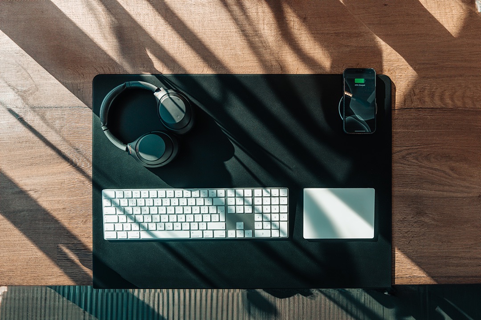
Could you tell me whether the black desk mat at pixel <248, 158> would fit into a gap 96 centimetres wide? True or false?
true
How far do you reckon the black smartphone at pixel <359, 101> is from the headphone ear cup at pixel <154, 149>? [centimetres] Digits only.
46.5
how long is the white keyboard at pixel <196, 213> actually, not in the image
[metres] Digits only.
0.421
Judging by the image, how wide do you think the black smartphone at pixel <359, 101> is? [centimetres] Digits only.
7.2
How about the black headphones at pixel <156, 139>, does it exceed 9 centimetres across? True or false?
true
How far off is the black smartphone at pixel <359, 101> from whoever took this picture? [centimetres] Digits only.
94.3
